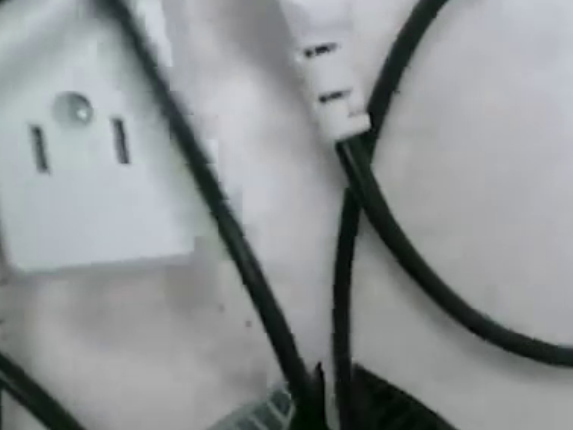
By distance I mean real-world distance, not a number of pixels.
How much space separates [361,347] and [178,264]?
0.033 metres

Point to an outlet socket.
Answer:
[78,162]

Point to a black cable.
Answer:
[341, 277]

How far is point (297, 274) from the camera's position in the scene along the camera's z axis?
110 millimetres

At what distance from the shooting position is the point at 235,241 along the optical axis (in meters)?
0.104

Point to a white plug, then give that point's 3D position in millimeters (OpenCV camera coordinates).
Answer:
(311, 34), at (4, -25, 96)

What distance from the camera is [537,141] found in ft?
0.325

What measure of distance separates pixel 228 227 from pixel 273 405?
3.1cm

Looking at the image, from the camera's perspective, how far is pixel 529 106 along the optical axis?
9.8 centimetres

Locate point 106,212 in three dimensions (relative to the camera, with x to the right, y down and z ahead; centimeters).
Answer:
(-2.6, 0.0, 10.4)

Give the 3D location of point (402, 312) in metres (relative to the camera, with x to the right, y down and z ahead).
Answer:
(0.019, 0.016, 0.109)

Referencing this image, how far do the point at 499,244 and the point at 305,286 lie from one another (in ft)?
0.103

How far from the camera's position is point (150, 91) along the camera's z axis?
0.099m

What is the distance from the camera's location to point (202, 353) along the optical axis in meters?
0.116

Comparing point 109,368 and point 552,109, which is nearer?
point 552,109

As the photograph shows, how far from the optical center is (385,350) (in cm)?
11.1

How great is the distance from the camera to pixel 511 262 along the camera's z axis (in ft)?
0.345

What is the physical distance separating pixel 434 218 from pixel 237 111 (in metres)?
0.034
